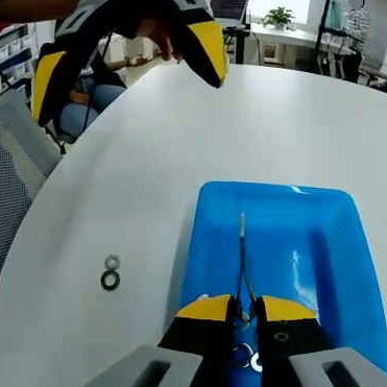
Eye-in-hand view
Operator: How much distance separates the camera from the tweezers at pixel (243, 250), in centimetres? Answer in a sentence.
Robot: The range from the camera to the tweezers at pixel (243, 250) is 18 cm.
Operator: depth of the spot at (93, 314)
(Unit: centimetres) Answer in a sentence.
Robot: The spot at (93, 314) lies at roughly 16 cm from the camera.
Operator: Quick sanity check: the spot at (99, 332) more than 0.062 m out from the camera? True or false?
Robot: true
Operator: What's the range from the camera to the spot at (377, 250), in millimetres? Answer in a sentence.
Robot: In this image, the depth of the spot at (377, 250) is roughly 157 mm.
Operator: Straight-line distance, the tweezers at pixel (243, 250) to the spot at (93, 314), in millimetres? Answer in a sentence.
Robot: The real-world distance between the tweezers at pixel (243, 250) and the spot at (93, 314) is approximately 145 mm.
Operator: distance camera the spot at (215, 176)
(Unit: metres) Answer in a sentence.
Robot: The spot at (215, 176) sits 0.25 m from the camera.
